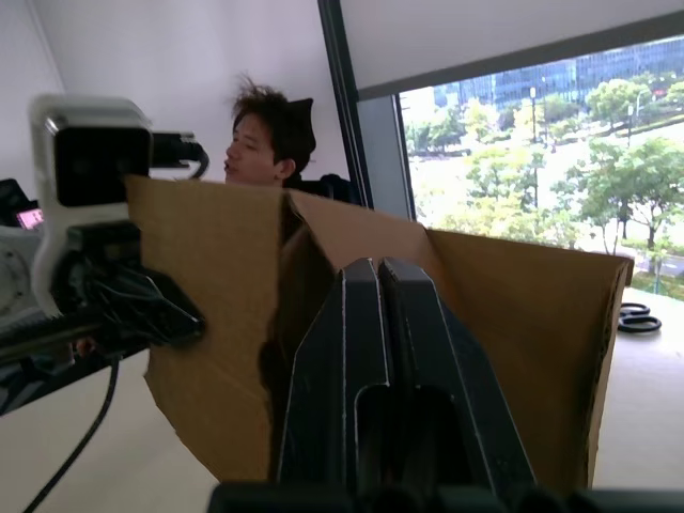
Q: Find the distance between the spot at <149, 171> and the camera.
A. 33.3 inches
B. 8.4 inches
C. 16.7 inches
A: B
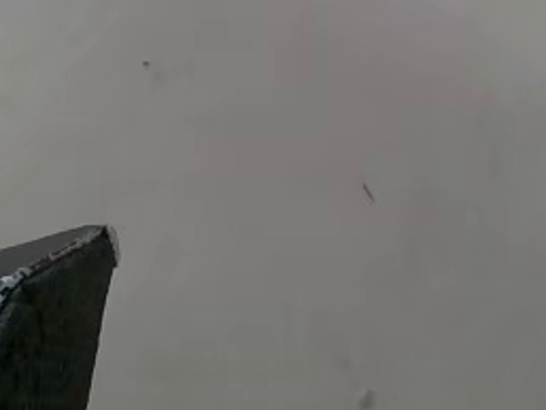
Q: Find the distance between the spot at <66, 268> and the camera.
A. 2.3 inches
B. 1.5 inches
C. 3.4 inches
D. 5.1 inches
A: C
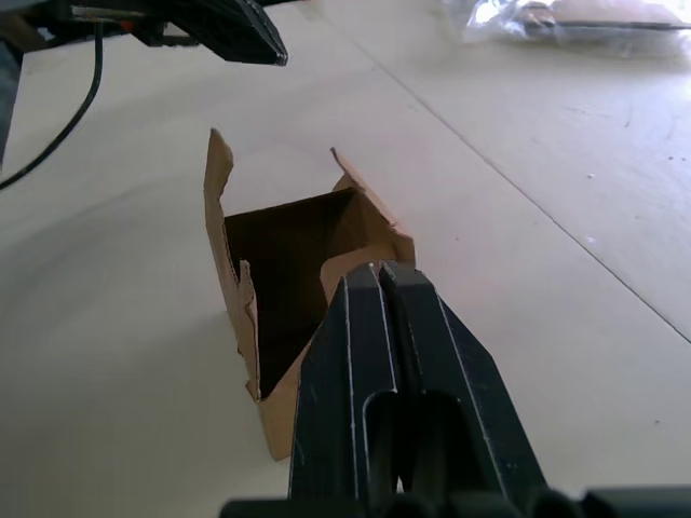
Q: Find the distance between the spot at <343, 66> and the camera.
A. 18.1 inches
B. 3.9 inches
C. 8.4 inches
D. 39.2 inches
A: A
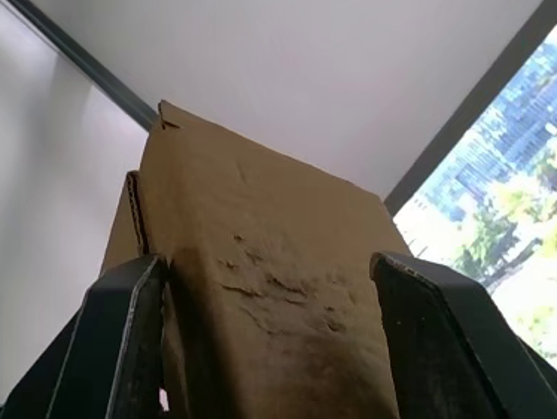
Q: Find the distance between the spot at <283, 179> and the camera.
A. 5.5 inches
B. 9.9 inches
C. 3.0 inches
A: A
